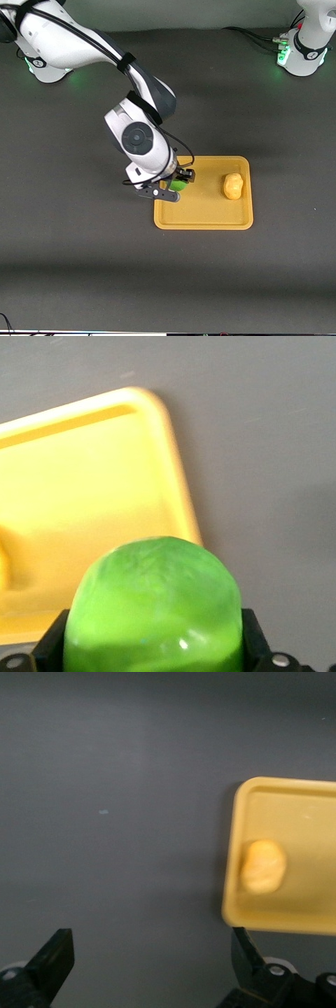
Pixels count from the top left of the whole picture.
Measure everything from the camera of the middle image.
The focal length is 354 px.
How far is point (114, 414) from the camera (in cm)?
35.2
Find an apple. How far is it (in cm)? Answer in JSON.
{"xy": [153, 635], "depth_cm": 11.0}
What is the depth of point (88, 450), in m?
0.370
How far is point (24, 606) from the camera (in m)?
0.445
